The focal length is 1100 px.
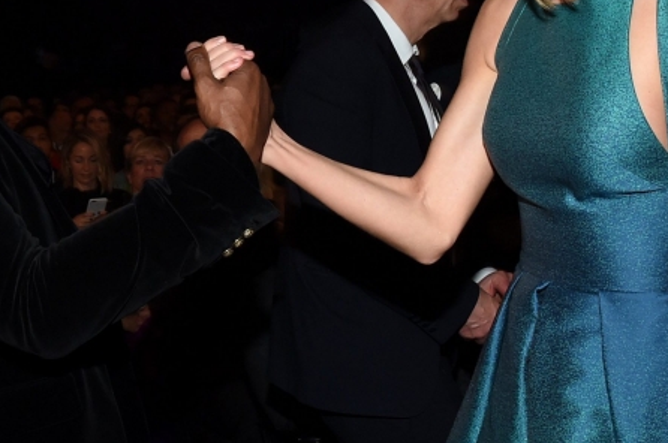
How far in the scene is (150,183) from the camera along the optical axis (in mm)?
1447

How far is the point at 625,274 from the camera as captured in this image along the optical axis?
1.48m

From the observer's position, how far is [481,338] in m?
2.83

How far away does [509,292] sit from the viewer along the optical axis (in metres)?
1.67

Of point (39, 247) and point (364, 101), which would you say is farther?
point (364, 101)

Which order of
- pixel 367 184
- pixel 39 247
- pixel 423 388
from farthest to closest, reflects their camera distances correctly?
pixel 423 388, pixel 367 184, pixel 39 247

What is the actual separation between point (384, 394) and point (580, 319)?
3.36 feet

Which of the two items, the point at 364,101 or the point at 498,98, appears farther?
the point at 364,101

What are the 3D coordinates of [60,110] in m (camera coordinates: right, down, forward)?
(-2.10, -0.86, 8.31)

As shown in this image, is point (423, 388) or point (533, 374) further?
point (423, 388)

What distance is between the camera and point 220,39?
63.8 inches

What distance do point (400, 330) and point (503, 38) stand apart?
3.33 ft

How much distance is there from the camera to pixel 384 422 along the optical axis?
2.52m

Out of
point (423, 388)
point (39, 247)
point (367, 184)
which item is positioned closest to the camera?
point (39, 247)

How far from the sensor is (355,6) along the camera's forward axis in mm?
2698

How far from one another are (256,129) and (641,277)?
566 mm

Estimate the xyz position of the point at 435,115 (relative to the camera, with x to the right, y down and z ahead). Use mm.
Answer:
(254, -267, 2790)

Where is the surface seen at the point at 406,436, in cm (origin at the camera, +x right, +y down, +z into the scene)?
(16, 48, 251)

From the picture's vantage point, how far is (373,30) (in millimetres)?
2651

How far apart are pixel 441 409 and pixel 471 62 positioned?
1027 millimetres

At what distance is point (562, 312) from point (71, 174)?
435 centimetres

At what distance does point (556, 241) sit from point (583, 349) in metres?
0.16

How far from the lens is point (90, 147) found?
18.0 feet
